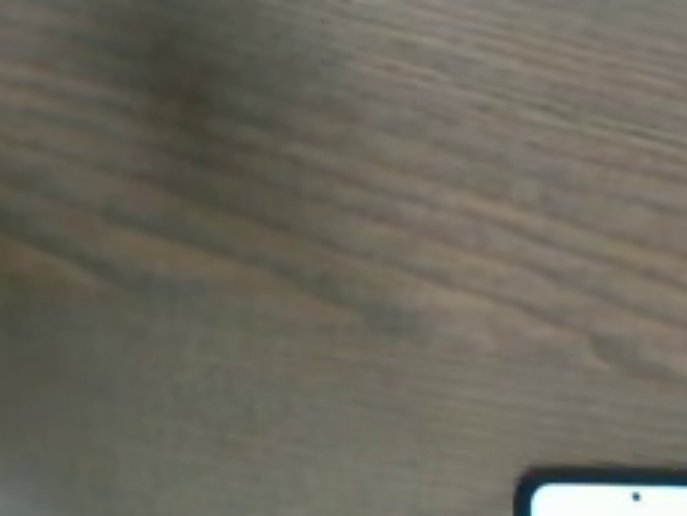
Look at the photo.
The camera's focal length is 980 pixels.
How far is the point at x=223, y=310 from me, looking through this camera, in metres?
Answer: 0.313 m
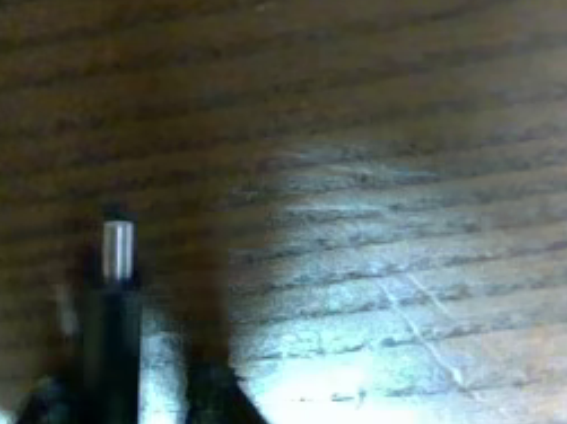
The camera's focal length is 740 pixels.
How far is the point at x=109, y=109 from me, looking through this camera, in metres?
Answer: 0.078 m
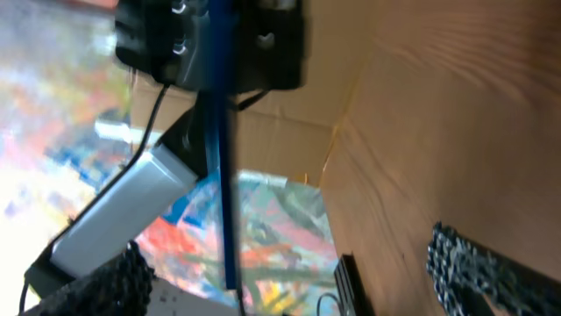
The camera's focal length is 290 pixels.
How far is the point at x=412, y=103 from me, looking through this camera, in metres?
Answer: 0.477 m
